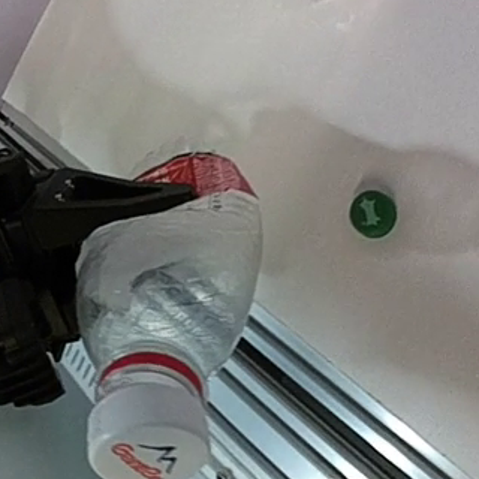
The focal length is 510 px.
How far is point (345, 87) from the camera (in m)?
0.34
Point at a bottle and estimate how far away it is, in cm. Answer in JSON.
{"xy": [165, 279], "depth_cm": 17.6}
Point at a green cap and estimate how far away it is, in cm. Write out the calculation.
Location: (371, 208)
Opposite edges: (374, 190), (374, 238)
Size in pixels = 238 - 190 = 48 px
Actual size ≈ 3.0 cm
Distance from the camera = focal length * actual size / size in pixels = 510 * 3.0 / 48 = 31.9 cm
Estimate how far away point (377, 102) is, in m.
0.32
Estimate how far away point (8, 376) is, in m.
0.16
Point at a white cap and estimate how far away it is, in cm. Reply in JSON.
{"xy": [148, 436], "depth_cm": 11.3}
